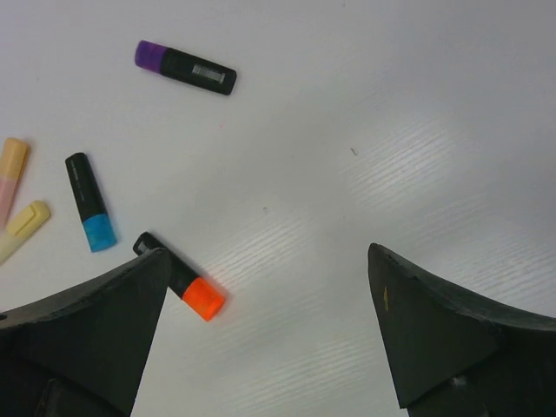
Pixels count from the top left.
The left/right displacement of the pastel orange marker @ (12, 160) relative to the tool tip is 284 millimeters left.
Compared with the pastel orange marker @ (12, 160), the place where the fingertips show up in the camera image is lower.
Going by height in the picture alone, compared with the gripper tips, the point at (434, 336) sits lower.
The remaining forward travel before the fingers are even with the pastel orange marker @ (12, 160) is 200 millimeters.
